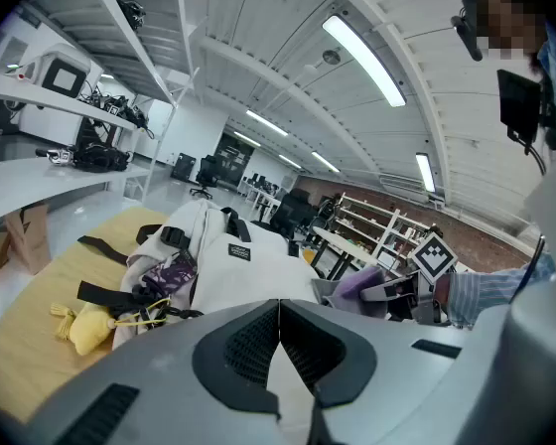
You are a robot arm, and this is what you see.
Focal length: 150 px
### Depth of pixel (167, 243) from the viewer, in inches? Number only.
8.1

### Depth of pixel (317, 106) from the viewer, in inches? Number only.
96.4

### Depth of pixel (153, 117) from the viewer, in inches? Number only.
132.1

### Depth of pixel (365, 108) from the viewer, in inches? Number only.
77.6

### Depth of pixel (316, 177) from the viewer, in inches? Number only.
209.2

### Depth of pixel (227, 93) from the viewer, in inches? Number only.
126.8

